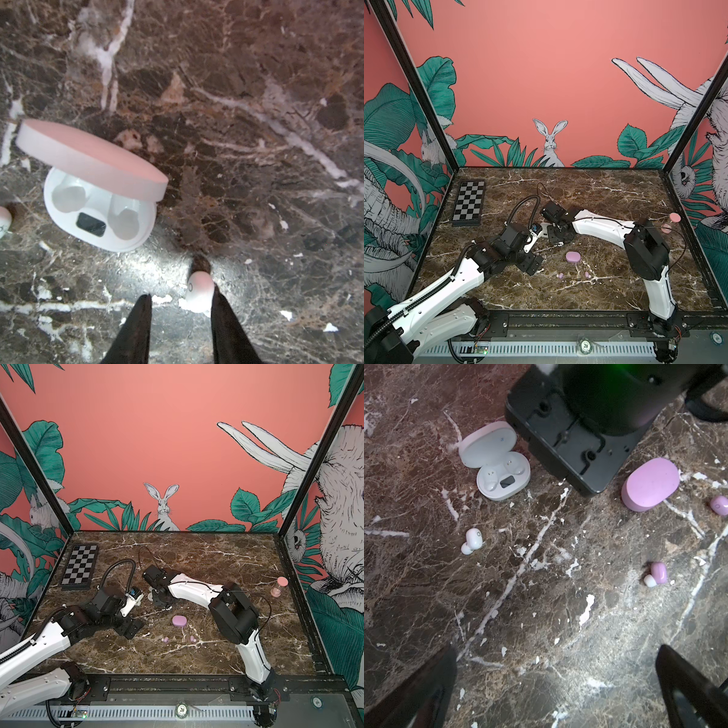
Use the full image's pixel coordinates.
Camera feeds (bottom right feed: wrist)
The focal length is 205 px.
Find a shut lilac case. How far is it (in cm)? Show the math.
Location: (650, 485)
Edge pixels: (637, 468), (662, 501)
Span in the image = √((662 − 637)² + (501 − 468)²) = 41 px
Physical span ≈ 4.1 cm
Distance from the camera = focal length × physical span ÷ span in the image = 205 × 4.1 ÷ 41 = 20.5 cm
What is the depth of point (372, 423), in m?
0.247
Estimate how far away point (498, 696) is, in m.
0.203
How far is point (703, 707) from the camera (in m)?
0.066
